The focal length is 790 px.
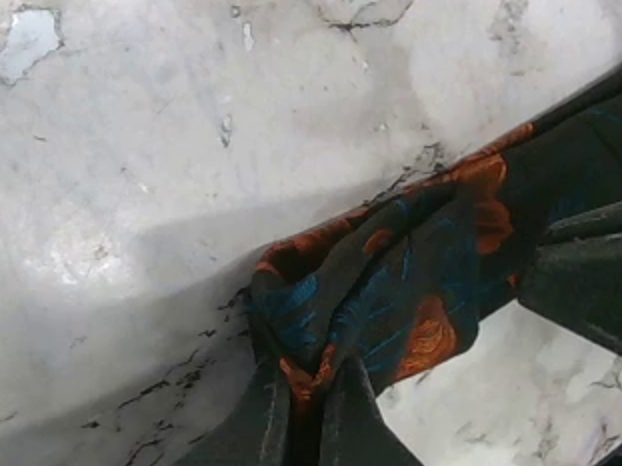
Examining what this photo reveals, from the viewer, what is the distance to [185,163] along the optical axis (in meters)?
0.143

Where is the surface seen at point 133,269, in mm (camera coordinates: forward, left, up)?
(139, 31, -6)

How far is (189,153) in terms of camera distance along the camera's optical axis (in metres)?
0.143

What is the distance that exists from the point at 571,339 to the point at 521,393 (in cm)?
2.6

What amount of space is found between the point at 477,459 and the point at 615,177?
0.084 m

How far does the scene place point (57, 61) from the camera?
0.127m

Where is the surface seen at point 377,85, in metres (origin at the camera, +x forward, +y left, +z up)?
(0.168, -0.014, 0.031)

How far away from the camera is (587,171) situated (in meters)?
0.198

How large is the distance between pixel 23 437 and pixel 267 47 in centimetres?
8.2

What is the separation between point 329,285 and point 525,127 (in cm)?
8.7

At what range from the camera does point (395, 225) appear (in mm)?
162

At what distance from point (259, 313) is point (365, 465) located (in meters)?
0.048

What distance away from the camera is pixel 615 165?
8.06 inches

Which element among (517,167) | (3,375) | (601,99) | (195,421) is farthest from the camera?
(601,99)

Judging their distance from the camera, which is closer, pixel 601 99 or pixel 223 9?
pixel 223 9

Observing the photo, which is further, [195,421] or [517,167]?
[517,167]

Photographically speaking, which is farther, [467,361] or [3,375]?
[467,361]

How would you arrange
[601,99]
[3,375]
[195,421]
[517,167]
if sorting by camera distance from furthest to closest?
[601,99]
[517,167]
[195,421]
[3,375]

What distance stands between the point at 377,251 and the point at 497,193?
0.139 ft

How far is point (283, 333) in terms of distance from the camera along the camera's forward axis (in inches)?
5.03

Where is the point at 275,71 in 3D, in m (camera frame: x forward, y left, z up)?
(0.152, 0.007, 0.031)

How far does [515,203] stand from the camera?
184 millimetres

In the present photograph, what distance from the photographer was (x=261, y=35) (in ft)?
0.488
